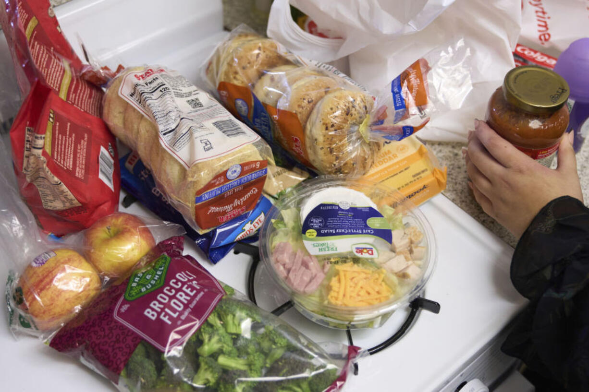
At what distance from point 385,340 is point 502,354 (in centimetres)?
24

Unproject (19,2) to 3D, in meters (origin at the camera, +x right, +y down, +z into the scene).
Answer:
(-0.42, -0.29, 0.72)

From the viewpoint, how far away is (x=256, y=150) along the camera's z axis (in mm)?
729

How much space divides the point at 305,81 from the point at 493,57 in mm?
389

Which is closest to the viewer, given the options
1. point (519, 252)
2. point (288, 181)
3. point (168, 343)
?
point (168, 343)

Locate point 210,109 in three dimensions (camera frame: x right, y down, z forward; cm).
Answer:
(-14, -14, 77)

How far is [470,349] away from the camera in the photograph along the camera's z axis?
0.68 meters

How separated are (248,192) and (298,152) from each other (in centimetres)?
15

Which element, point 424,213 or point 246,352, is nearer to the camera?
point 246,352

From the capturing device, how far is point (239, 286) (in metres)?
0.75

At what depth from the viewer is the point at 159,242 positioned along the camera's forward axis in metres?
0.74

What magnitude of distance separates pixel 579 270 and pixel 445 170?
0.31 metres

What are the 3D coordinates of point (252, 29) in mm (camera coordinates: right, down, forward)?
(-90, -359, 1021)

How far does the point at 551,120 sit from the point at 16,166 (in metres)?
0.79

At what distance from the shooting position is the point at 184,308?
1.98ft

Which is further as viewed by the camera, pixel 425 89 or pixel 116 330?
pixel 425 89

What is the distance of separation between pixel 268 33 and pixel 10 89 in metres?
0.49

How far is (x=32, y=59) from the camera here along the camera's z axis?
28.1 inches

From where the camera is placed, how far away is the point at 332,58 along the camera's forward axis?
1.00 meters

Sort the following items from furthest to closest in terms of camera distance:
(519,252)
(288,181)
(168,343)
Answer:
(288,181) > (519,252) > (168,343)

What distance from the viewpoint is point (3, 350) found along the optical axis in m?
0.66

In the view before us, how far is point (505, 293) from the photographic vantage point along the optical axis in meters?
0.75
